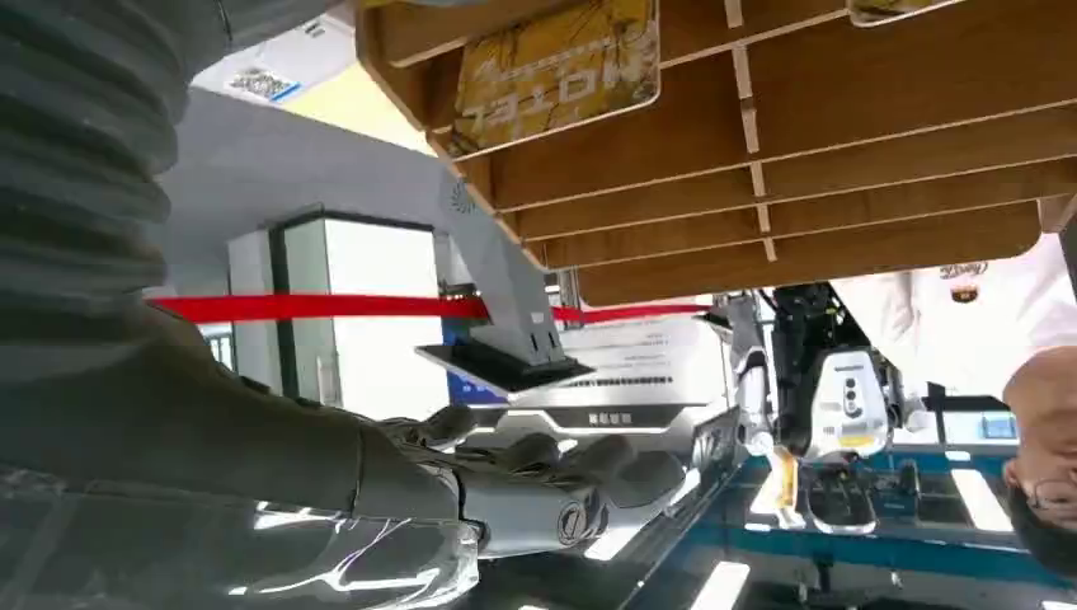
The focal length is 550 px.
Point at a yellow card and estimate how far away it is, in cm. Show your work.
Location: (560, 70)
Opposite edges: (455, 99), (659, 40)
Apparent size = √((659 - 455)² + (99 - 40)²) = 212 px
Real size ≈ 5.6 cm
Distance = focal length × real size / apparent size = 550 × 5.6 / 212 = 14.5 cm
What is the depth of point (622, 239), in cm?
25.7
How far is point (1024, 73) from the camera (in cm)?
16.2
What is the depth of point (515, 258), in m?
1.498
